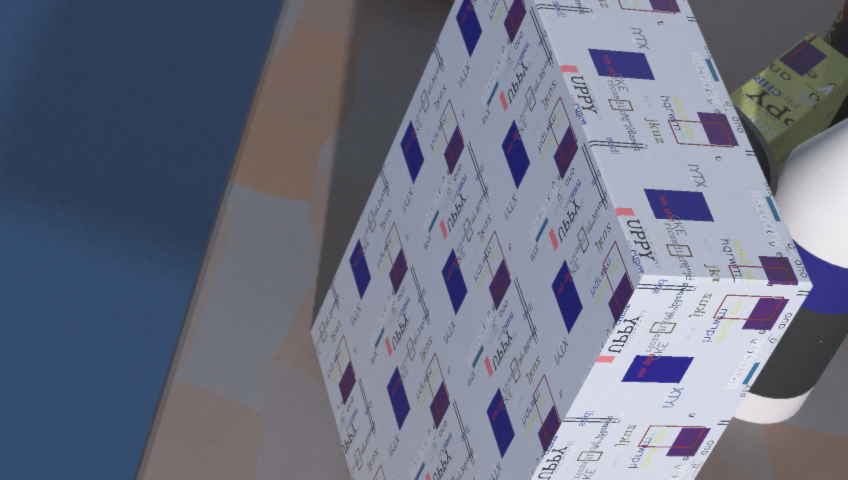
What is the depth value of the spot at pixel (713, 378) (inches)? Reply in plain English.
About 32.0 inches.
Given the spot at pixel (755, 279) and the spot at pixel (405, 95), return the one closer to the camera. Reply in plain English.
The spot at pixel (755, 279) sits closer.
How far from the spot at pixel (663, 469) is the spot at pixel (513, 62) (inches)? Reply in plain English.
Close to 5.4 inches.
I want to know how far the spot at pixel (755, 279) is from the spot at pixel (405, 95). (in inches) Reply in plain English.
My estimate is 14.4 inches.
